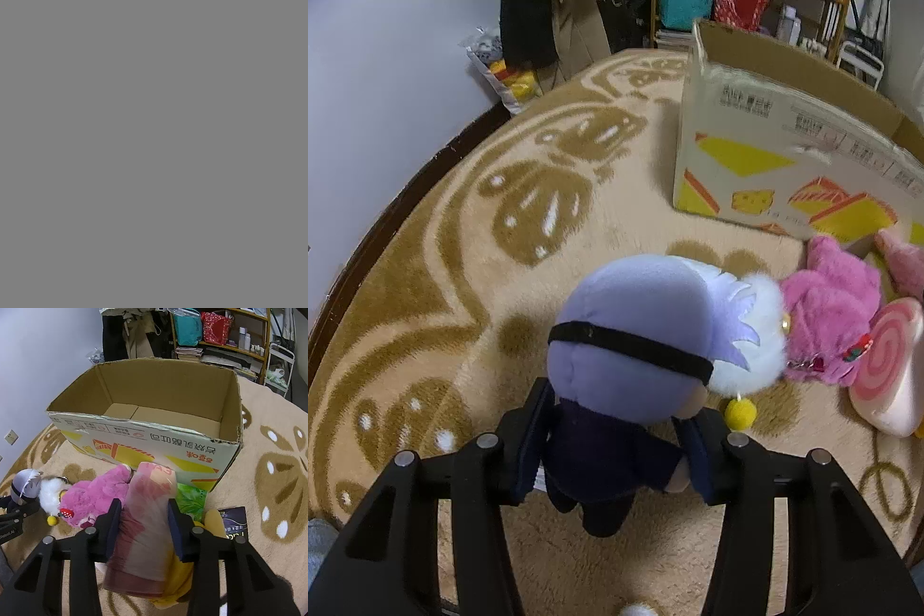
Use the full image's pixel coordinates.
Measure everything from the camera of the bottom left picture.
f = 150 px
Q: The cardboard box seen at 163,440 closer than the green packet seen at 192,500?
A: yes
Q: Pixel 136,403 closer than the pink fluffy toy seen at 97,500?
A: no
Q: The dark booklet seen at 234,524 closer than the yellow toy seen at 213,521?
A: no
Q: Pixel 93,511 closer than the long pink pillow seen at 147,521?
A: no
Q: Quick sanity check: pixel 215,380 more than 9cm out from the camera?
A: yes
